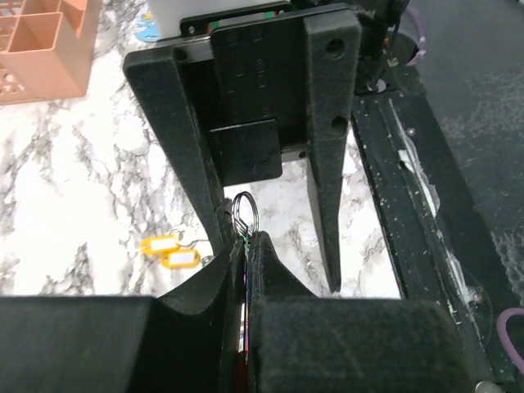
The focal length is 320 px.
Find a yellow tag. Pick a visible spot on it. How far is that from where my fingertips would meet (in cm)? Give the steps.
Where the fingertips would meet: pixel (249, 240), depth ≈ 14.9 cm
Yellow tag: pixel (186, 258), depth ≈ 38.8 cm
Ahead = object depth - fingertip depth = 38.8 - 14.9 = 23.9 cm
Right of the fingertips ≈ -8.8 cm
Down from the fingertips ≈ 5.1 cm
Total distance = √(ahead² + right² + down²) = √(23.9² + (-8.8)² + 5.1²) = 26.0 cm
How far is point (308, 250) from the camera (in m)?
0.40
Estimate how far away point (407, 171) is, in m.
0.44
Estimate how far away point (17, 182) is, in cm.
44.5
